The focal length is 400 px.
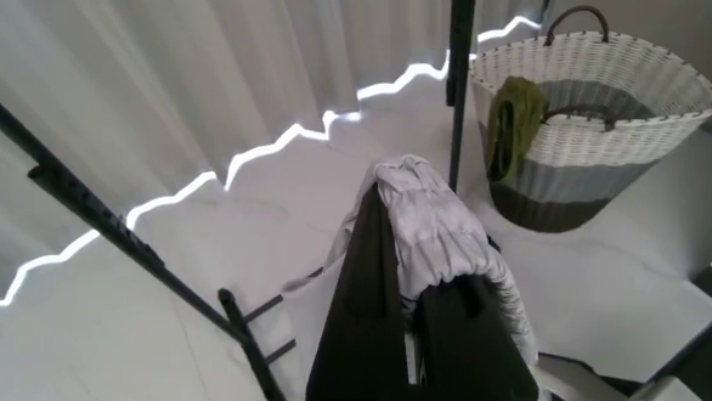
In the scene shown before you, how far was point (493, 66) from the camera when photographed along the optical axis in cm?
106.0

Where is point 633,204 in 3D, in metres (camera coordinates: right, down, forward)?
(0.862, 0.013, 1.200)

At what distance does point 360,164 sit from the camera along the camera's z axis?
1.461m

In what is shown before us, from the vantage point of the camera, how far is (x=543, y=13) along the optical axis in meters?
1.723

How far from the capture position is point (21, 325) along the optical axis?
4.079ft

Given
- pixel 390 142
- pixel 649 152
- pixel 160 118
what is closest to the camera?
pixel 649 152

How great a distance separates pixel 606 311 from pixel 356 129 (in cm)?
104.6

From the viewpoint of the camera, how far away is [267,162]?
1540 mm

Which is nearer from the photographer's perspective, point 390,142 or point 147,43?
point 147,43

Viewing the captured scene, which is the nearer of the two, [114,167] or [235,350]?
[235,350]

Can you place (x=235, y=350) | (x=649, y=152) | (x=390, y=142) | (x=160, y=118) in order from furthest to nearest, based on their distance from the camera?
(x=390, y=142) → (x=160, y=118) → (x=235, y=350) → (x=649, y=152)

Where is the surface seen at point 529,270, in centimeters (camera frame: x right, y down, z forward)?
(49.7, 20.0, 111.6)

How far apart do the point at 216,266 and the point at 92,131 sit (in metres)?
0.551

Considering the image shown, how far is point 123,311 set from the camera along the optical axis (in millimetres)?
1231

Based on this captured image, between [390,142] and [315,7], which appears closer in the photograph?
[315,7]

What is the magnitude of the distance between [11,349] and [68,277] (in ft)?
0.803

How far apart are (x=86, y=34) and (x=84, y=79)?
0.126m

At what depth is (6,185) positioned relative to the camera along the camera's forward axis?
1153 millimetres

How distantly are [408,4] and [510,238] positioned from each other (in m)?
0.979

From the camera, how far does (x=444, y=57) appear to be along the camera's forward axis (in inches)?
68.57

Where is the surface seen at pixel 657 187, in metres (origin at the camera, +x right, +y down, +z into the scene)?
(0.959, -0.040, 1.226)

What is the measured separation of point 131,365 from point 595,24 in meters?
1.975

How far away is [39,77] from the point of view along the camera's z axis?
40.75 inches
